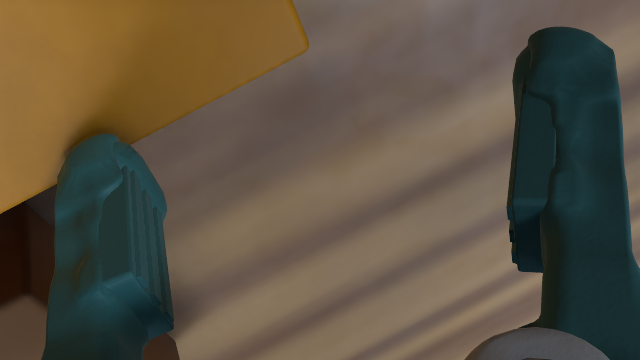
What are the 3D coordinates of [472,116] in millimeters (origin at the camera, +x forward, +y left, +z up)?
(214, -53, 22)

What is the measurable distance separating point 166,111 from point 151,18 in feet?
0.07

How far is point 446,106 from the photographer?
20.6 cm

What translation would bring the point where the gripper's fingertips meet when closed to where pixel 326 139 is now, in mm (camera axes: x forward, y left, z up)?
(73, -1, 2)

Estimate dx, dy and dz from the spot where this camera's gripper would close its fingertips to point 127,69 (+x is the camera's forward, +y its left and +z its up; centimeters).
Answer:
(-0.6, 3.8, 1.0)

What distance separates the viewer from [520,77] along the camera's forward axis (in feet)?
0.34

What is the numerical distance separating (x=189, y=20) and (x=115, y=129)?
2.8cm

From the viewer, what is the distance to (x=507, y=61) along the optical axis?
0.665 ft

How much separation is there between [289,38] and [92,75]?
39mm

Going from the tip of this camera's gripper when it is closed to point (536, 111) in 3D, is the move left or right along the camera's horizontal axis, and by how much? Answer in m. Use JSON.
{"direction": "right", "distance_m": 0.033}

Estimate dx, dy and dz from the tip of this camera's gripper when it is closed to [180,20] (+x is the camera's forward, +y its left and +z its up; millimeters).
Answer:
(-8, 27, 19)

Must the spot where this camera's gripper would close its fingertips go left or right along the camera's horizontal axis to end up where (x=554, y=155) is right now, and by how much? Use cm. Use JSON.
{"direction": "right", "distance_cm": 3.3}

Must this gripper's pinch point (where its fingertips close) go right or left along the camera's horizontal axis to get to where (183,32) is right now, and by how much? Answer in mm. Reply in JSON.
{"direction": "left", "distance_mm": 27}

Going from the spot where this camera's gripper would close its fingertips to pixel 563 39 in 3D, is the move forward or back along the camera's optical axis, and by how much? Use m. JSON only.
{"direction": "back", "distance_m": 0.023}

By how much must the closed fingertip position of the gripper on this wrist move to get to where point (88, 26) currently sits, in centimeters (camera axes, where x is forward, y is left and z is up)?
(-1.4, 4.2, 1.7)

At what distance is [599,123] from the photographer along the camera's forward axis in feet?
0.30

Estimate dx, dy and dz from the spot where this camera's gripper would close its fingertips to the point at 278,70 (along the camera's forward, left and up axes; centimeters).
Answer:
(4.9, 1.2, 2.0)

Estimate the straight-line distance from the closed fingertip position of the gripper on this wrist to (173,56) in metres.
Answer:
0.03

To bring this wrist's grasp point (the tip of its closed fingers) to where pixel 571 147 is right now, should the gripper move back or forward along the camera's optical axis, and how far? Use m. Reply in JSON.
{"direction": "back", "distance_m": 0.034}

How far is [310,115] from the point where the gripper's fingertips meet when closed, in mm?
65
